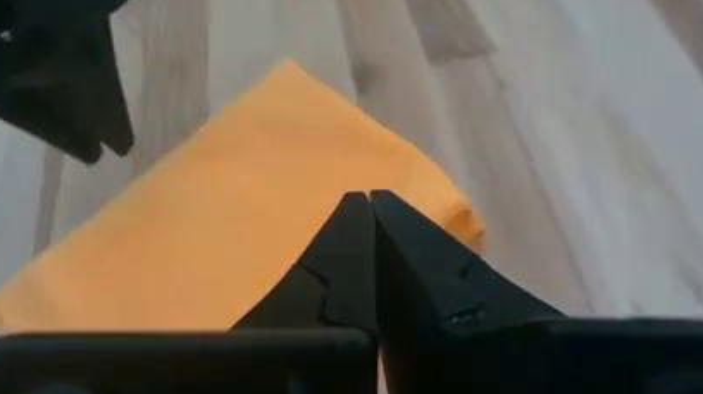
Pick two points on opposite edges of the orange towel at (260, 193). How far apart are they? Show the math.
True size ≈ 20.8 cm
Opposite edges: (25, 268), (411, 146)
Size in the image = √((411 − 25)² + (268 − 146)²) = 405 px
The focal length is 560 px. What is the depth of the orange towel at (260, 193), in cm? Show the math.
Depth = focal length × true size / size in the image = 560 × 20.8 / 405 = 28.8 cm
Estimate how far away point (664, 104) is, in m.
0.288
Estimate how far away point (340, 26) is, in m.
0.369
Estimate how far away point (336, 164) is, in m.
0.289
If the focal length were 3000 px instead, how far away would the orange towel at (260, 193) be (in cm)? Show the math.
Depth = focal length × true size / size in the image = 3000 × 20.8 / 405 = 154.1 cm
